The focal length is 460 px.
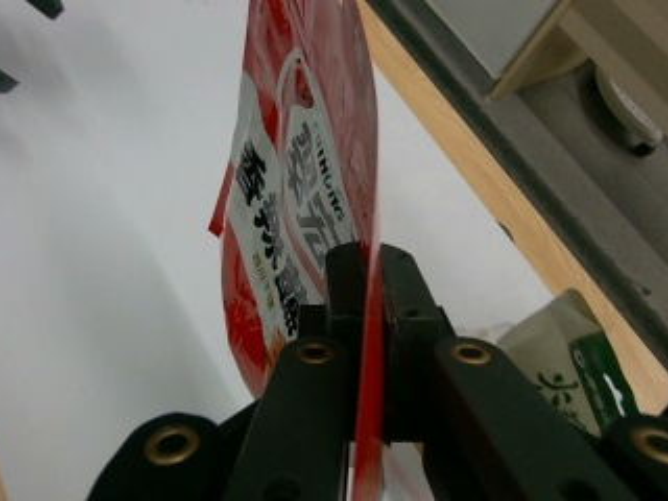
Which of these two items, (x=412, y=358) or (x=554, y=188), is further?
(x=554, y=188)

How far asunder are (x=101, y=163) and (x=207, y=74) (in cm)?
16.1

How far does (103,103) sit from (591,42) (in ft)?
4.517

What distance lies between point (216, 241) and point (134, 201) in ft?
0.262

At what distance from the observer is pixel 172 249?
38.7 centimetres

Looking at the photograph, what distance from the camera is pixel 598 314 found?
0.523 meters

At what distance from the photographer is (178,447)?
57mm

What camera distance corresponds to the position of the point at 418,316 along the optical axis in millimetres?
77

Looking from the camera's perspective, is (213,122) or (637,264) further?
(637,264)

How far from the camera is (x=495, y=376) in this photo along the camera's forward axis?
0.212 feet

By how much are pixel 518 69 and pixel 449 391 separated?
66.21 inches

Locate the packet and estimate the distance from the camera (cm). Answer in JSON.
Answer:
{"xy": [301, 188], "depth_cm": 15.3}

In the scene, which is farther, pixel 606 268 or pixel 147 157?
pixel 606 268

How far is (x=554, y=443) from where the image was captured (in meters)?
0.053

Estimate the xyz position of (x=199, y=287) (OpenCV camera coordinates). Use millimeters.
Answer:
(-113, 31, 380)

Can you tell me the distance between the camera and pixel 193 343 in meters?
0.357

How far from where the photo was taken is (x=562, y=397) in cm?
30.7

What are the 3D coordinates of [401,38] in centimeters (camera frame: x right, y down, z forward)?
(24.7, -77.3, 165.4)
